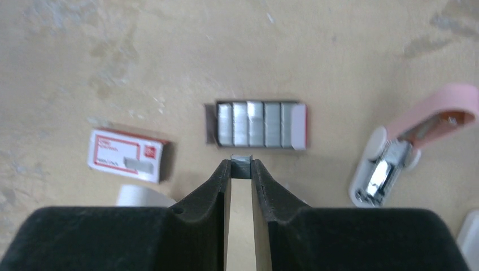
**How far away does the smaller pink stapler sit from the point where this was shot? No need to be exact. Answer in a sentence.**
In this image, the depth of the smaller pink stapler is roughly 129 millimeters.

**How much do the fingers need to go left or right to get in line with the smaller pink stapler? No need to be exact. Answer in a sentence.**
The left-right offset of the smaller pink stapler with respect to the end effector is 109 millimeters right.

